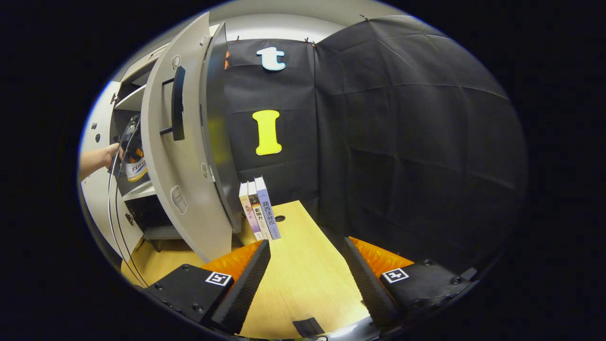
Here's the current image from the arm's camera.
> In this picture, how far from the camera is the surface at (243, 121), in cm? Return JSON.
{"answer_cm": 70.2}
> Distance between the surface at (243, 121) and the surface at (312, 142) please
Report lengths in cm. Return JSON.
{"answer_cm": 45.8}
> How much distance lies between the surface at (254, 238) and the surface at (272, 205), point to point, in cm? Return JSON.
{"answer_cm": 36.9}
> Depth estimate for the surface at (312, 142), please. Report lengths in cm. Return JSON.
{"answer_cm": 94.7}
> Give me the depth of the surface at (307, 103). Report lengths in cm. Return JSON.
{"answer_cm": 86.1}
